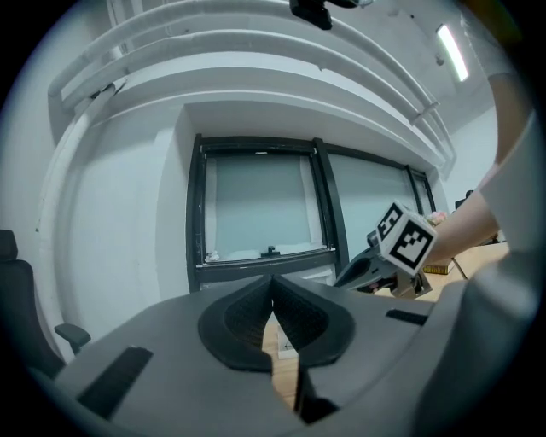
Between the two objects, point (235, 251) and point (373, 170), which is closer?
point (235, 251)

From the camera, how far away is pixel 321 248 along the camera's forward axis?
801 mm

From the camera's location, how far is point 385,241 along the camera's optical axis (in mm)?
144

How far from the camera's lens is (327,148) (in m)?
0.983

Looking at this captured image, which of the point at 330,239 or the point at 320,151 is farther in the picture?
the point at 320,151

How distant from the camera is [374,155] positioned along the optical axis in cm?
114.8

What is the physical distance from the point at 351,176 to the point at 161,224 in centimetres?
138.7

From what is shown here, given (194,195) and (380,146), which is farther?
(380,146)

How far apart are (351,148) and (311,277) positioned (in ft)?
3.977

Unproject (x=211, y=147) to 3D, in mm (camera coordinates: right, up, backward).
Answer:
(-405, 455, -738)

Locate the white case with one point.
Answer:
(286,346)

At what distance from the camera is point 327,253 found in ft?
2.515

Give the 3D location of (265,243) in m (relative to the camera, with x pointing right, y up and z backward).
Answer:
(-0.045, -0.169, -0.789)

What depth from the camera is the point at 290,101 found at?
0.632 meters

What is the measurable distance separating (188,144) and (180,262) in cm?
66.2

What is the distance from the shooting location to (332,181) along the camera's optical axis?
0.854 m

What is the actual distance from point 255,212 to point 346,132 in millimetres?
965

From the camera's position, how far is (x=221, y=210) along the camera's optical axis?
2.538 ft
